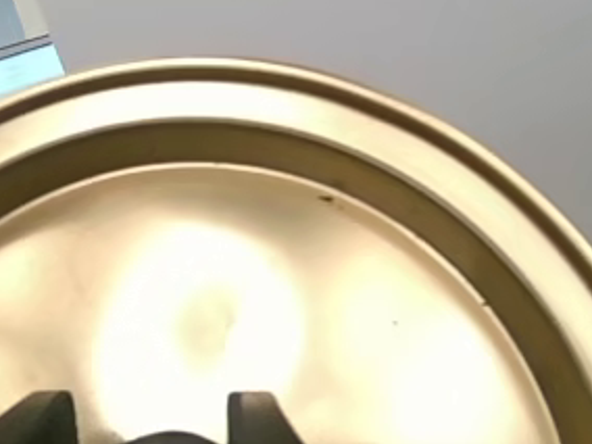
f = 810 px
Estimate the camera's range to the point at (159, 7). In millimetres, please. About 628mm.
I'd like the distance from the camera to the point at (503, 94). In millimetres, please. About 573mm.
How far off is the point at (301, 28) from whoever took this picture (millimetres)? About 600mm.
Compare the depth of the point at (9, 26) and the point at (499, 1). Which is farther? The point at (9, 26).
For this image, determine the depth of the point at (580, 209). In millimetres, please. About 587mm.
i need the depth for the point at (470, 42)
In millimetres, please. About 567mm.
